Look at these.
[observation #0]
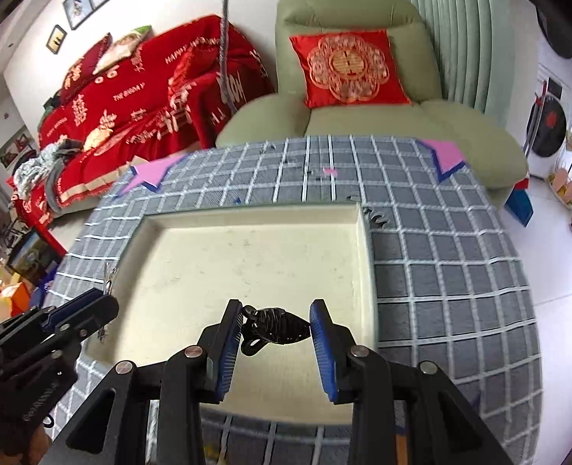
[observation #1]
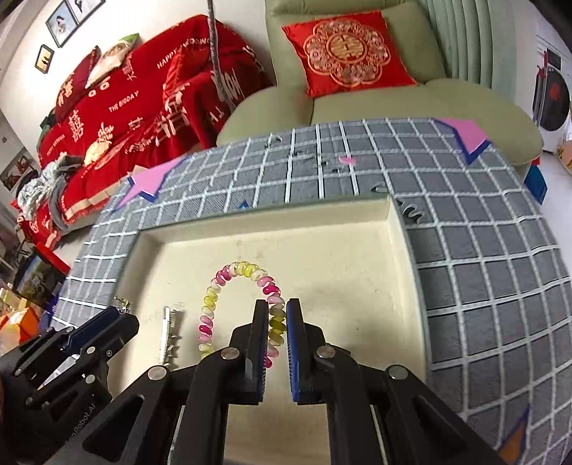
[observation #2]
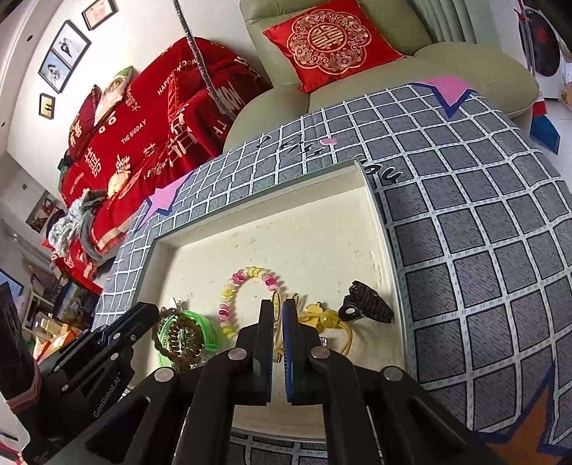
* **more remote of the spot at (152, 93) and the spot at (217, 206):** The spot at (152, 93).
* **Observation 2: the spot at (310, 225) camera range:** 8.9 inches.
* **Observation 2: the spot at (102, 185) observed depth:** 63.6 inches.
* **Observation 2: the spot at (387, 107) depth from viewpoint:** 11.3 inches.
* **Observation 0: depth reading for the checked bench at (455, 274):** 8.2 inches.
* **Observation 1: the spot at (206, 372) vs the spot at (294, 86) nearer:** The spot at (206, 372).
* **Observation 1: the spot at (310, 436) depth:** 4.7 inches.
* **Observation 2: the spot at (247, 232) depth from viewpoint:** 10.3 inches.
